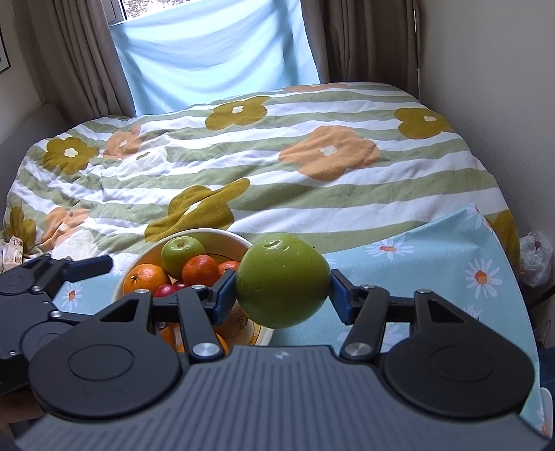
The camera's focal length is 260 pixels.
What's the depth of the big green fruit @ column 283, row 281 in this frame? Tell me briefly. Approximately 11.4 centimeters.
Does the spot at column 111, row 26 appear closer to the camera than the spot at column 436, row 214 in this picture? Answer yes or no. No
depth of the spot at column 217, row 76
Answer in a sentence. The depth is 129.6 centimeters.
how far between the big green fruit @ column 283, row 281 and the spot at column 480, row 120
Answer in a sentence. It's about 100.9 centimeters.
From the camera's point of view, is the spot at column 428, row 27 or the spot at column 477, row 107 farther away? Answer in a sentence. That would be the spot at column 428, row 27.
i need the depth for the spot at column 365, row 193
Tell me briefly. Roughly 59.5 centimeters from the viewpoint.
The spot at column 480, row 120 — depth? Answer in a sentence. The spot at column 480, row 120 sits about 69.5 centimeters away.
Measure the spot at column 477, row 107 to the spot at column 111, row 26, straight line. Tell me briefly. ~184.8 centimeters
